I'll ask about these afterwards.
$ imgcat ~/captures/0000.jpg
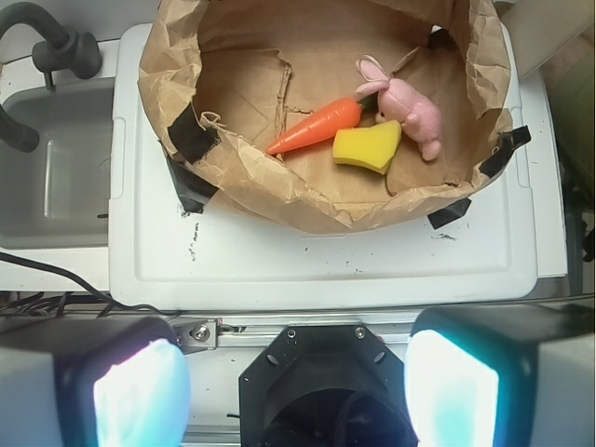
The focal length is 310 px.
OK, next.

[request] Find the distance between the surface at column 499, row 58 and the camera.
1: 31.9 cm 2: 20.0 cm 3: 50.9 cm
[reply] 2
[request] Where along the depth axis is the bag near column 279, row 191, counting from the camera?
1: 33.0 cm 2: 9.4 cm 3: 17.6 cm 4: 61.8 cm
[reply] 3
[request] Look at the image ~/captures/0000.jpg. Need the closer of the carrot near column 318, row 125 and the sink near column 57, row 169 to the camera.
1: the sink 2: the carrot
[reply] 2
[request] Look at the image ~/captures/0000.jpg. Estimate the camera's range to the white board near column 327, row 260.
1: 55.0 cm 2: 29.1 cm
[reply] 2
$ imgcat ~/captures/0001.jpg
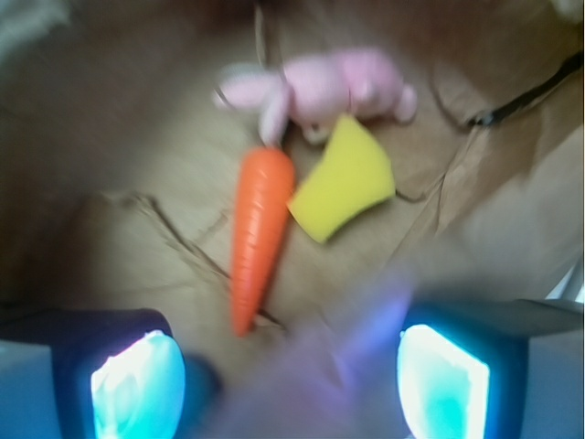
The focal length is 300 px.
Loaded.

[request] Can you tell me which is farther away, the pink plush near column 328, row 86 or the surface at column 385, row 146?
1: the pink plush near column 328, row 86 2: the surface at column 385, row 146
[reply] 2
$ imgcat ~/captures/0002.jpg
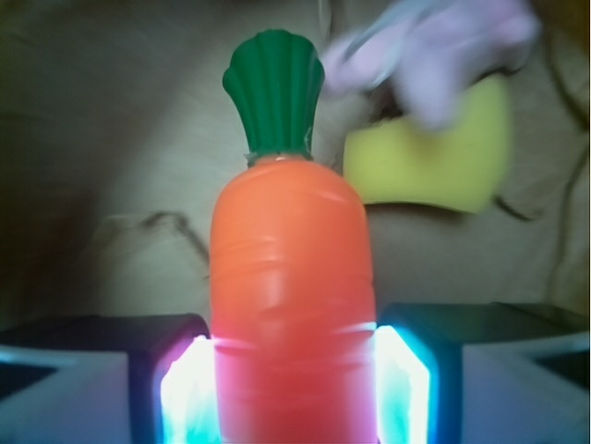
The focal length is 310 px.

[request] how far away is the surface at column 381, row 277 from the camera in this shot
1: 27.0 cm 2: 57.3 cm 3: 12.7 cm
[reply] 3
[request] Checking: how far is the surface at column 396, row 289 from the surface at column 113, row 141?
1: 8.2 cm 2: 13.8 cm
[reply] 2
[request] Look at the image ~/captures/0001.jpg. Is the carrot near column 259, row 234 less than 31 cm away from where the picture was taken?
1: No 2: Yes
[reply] 2
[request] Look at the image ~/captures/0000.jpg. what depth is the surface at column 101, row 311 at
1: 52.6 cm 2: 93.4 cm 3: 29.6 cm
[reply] 3
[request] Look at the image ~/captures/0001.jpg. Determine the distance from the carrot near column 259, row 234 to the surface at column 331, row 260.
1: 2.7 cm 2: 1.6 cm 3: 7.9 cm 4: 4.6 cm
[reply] 4
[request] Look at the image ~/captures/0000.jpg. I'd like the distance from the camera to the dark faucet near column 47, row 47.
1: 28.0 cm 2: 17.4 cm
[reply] 1
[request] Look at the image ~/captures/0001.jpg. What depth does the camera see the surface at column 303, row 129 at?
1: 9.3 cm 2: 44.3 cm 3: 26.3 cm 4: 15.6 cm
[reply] 4
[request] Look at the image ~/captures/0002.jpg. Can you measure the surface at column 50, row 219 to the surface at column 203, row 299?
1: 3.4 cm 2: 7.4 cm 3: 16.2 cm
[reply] 2
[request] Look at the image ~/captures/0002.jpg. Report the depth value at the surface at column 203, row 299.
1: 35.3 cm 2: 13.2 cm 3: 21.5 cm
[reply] 2
